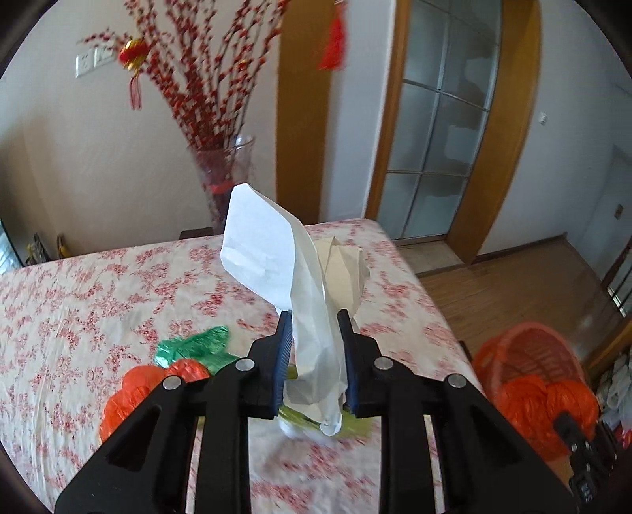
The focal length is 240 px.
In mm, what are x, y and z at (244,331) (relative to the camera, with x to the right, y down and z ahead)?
(-84, 88, 274)

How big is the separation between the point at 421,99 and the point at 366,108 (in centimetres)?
54.9

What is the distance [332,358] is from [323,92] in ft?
2.445

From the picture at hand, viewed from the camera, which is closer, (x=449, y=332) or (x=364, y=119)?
(x=449, y=332)

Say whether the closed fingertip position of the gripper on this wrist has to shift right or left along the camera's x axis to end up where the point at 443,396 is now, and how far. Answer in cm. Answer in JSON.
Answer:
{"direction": "right", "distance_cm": 4.2}

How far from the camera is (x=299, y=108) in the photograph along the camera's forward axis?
2.075ft

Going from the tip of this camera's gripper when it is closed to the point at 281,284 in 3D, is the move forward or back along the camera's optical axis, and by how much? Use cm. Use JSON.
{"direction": "back", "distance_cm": 2.5}

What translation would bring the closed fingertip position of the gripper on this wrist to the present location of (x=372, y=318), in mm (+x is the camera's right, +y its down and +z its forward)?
(74, 44, 173)

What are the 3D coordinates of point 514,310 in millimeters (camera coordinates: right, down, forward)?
(1375, 368, 1228)

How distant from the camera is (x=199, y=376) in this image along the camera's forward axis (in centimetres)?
18.4

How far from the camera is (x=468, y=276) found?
146.9cm

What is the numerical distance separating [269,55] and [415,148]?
0.950 m

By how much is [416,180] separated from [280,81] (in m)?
1.027

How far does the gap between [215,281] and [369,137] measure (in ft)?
2.340

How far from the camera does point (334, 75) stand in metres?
0.593

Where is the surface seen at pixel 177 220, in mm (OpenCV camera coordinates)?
(-503, -136, 780)

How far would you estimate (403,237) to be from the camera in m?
1.608

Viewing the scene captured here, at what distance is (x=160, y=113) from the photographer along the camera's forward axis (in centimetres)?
52.5

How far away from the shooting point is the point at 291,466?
6.39 inches

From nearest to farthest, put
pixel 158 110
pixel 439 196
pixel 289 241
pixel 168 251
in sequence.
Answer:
pixel 289 241 < pixel 168 251 < pixel 158 110 < pixel 439 196

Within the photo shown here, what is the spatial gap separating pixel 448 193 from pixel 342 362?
1686mm

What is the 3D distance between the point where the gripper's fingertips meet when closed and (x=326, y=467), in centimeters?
16.4

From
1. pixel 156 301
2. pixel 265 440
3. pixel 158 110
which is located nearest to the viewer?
pixel 265 440

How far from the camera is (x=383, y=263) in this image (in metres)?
0.383

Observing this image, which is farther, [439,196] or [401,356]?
[439,196]

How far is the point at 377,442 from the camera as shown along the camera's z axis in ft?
0.602
